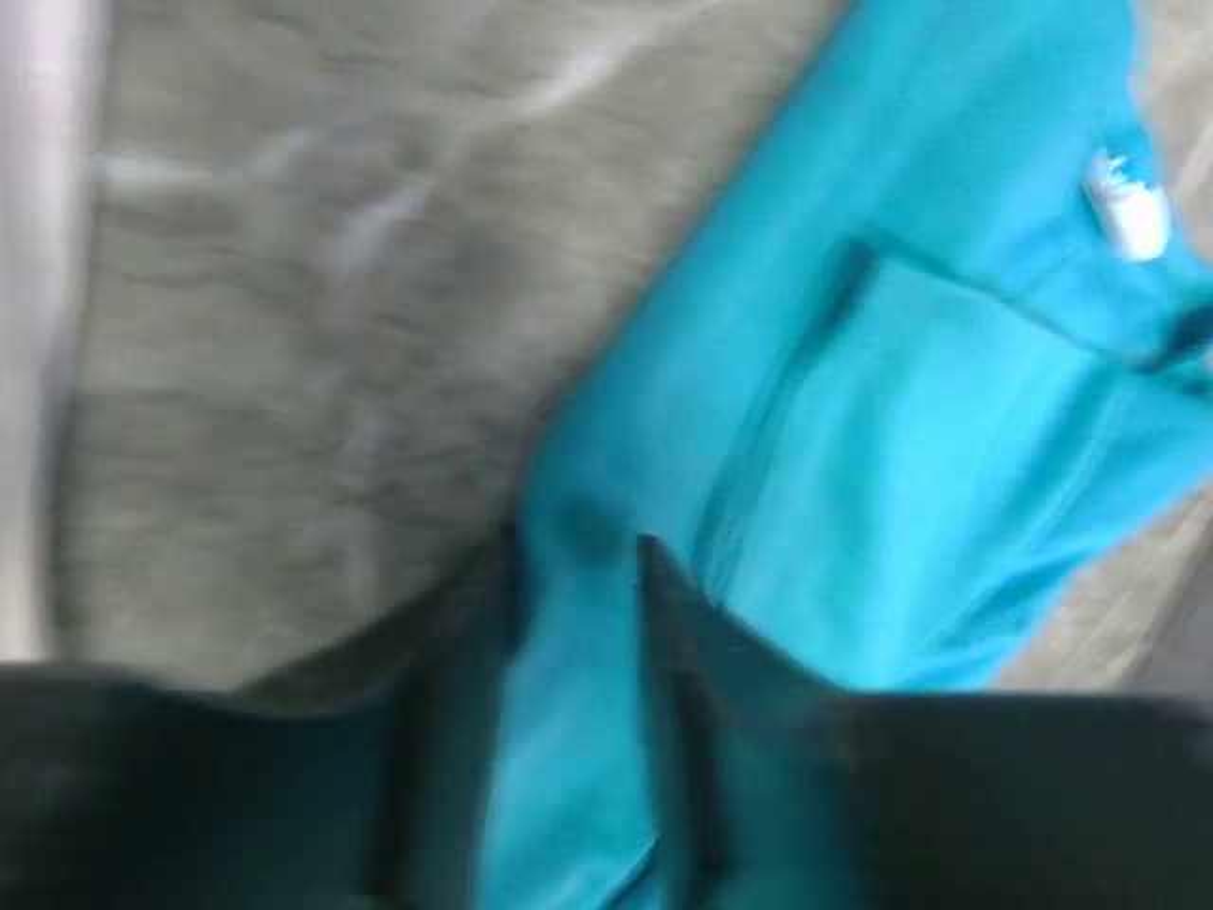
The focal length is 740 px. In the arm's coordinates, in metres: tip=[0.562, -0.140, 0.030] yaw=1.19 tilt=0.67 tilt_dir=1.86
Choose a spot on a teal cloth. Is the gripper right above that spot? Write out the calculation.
Teal cloth: at (899, 393)
Where the gripper would land: (568, 541)
Offset right in the image ~ 0.084 m
Offset up in the image ~ 0.019 m
Image right, in the arm's axes = (cos(yaw), sin(yaw)) = (cos(1.19), sin(1.19)) = (0.372, 0.928)
Image up, in the arm's axes = (-sin(yaw), cos(yaw)) = (-0.928, 0.372)
Move = offset right * image right + offset up * image up = 0.084 * (0.372, 0.928) + 0.019 * (-0.928, 0.372) = (0.014, 0.085) m
New position = tip + move = (0.562, -0.140) + (0.014, 0.085) = (0.576, -0.055) m
Distance to move = sqrt(0.014**2 + 0.085**2) = 0.086 m
Lined up (within 0.02 m)? 0.086 >= 0.02, so no
